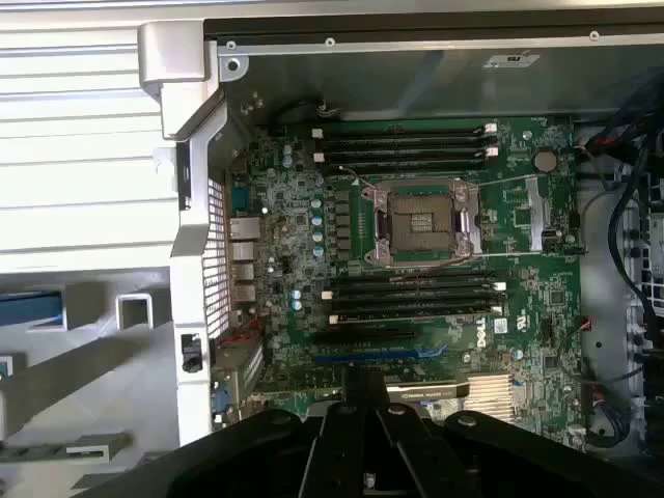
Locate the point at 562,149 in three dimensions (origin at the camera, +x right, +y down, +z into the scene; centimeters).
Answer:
(20.7, -9.3, 36.3)

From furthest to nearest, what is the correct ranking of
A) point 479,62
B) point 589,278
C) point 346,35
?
point 589,278, point 479,62, point 346,35

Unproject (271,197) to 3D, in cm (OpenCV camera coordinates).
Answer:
(-5.2, -4.9, 35.7)

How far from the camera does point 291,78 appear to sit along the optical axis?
249 mm

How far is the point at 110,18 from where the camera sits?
36.6cm

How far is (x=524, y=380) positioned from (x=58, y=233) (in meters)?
0.443

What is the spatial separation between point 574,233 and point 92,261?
1.424 feet

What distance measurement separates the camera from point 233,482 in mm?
88

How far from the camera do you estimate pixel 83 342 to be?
363 mm

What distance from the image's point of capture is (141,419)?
0.365 metres

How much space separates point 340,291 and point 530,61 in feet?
0.703

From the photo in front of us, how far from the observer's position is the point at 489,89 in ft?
0.978

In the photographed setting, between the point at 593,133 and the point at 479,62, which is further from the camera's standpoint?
the point at 593,133

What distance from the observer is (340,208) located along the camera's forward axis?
0.354 meters

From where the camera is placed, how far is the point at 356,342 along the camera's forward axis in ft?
1.177

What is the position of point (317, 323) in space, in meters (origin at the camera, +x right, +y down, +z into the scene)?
(-0.012, 0.061, 0.357)

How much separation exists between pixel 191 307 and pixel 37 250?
25.8 cm

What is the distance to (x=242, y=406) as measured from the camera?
0.261 meters

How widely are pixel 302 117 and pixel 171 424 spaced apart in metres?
0.294

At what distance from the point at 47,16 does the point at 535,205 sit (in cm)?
47.2

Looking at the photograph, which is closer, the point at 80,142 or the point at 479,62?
the point at 479,62

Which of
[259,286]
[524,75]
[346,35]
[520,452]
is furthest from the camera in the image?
[259,286]

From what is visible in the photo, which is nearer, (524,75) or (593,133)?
(524,75)
